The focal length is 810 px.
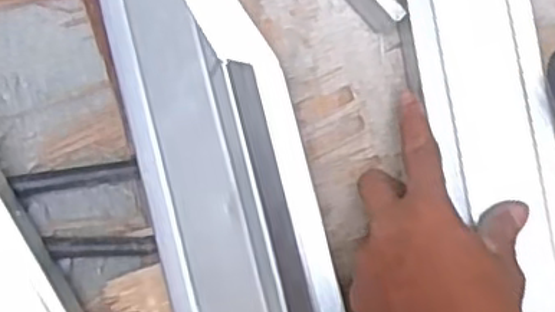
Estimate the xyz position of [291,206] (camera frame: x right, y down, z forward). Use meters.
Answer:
(0.007, 0.029, 0.474)

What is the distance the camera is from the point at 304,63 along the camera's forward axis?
1.697ft

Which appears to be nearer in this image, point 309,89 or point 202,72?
point 202,72

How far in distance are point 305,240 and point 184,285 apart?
0.246 feet

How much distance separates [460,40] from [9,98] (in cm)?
28.6

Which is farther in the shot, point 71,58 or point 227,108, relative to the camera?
point 71,58

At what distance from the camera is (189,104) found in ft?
1.518

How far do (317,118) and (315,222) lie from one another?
0.074 m

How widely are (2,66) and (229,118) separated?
16.8 centimetres

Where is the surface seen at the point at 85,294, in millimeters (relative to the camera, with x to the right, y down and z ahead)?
(-121, 87, 509)

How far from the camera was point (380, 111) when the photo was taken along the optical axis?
20.64 inches

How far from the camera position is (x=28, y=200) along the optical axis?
0.504m

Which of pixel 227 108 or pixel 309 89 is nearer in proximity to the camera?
pixel 227 108

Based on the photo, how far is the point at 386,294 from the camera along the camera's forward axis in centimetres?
43.0

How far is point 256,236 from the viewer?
44.7 cm

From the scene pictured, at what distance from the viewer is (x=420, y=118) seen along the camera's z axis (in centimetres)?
49.2

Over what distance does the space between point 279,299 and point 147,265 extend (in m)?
0.104

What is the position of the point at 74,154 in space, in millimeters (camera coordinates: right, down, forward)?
(-132, -1, 517)

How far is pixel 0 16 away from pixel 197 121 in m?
0.160

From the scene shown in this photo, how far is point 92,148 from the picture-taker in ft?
1.700

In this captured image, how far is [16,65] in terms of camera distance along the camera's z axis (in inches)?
20.25
